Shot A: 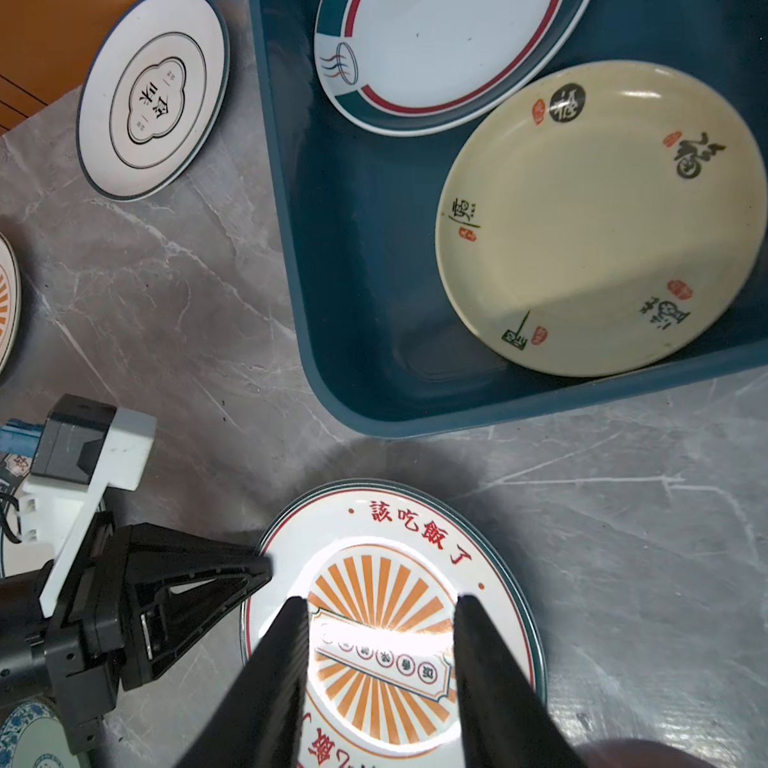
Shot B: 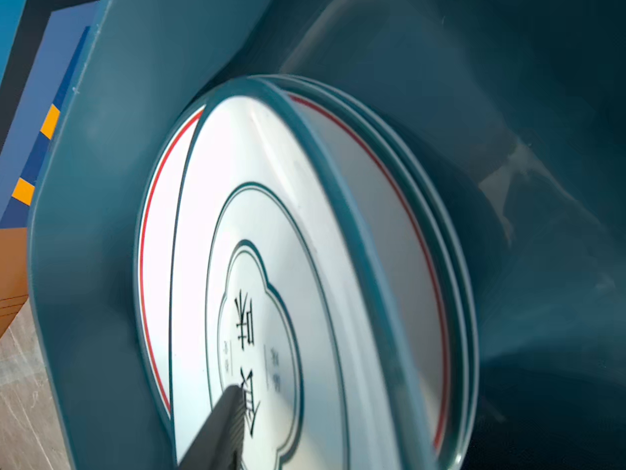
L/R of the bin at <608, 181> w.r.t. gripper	right
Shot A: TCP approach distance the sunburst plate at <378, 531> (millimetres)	126
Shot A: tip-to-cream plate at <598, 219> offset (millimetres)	right: 115, up: 54, forward: 181
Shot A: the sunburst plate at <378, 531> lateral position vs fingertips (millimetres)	left: 3
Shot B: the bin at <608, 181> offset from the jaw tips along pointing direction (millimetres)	23
